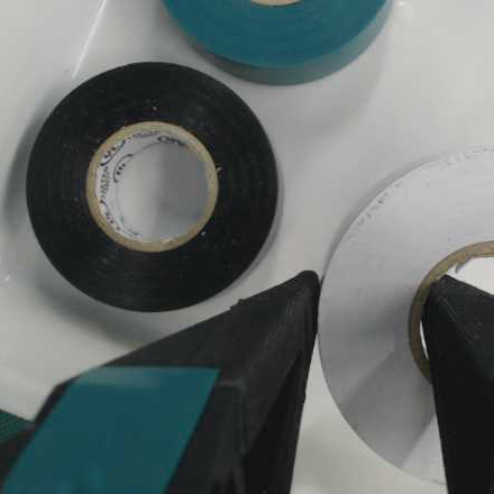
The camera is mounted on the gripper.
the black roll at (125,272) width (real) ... 6.9 centimeters
